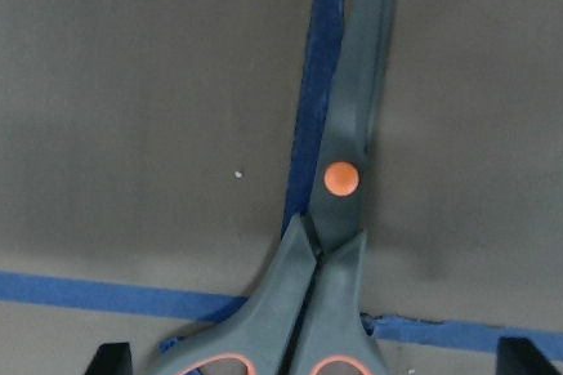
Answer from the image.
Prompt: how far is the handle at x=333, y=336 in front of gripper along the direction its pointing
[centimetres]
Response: 2.9 centimetres.

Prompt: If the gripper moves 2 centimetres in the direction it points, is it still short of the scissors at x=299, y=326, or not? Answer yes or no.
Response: Yes.

